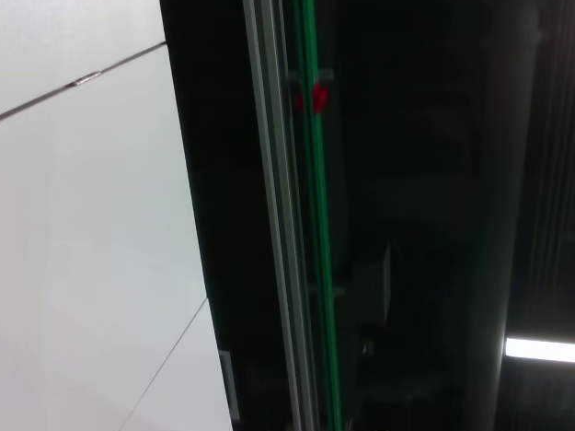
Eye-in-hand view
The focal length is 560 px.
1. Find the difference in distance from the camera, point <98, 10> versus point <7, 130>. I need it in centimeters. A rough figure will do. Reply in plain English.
Compared with point <7, 130>, point <98, 10> is farther from the lens by 12 cm.
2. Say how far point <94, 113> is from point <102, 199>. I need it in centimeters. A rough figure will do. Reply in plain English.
The distance separating point <94, 113> and point <102, 199> is roughly 10 cm.
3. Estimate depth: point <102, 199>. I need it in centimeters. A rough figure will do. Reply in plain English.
From the lens, point <102, 199> is about 66 cm away.
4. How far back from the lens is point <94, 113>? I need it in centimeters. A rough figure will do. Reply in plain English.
Looking through the camera, point <94, 113> is about 63 cm away.
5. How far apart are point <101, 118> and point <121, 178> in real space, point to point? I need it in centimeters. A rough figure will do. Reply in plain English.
The vector from point <101, 118> to point <121, 178> has a length of 8 cm.
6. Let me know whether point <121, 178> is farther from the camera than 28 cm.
Yes
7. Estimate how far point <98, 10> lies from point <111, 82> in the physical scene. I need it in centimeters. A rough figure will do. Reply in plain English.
The Euclidean distance from point <111, 82> to point <98, 10> measures 8 cm.
